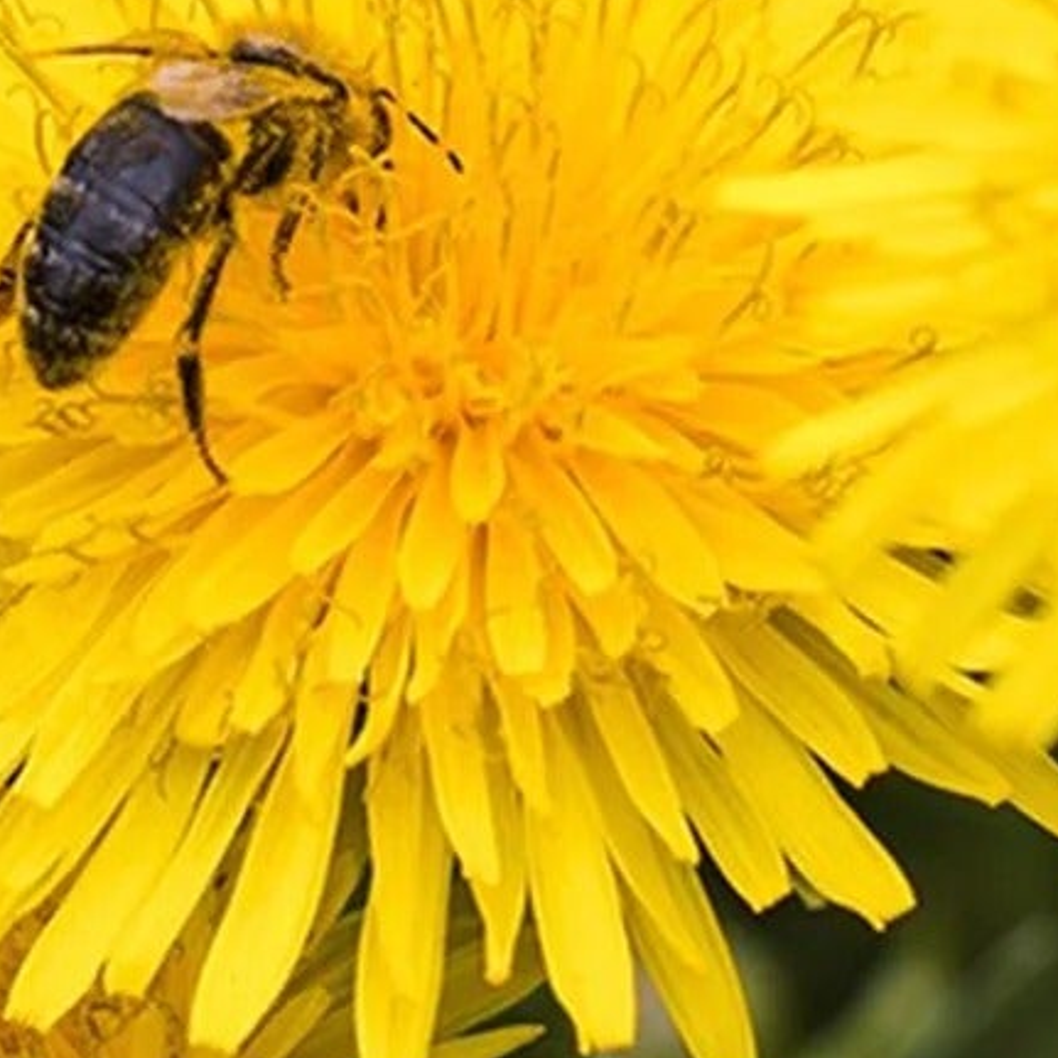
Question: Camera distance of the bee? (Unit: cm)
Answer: 18.8 centimeters.

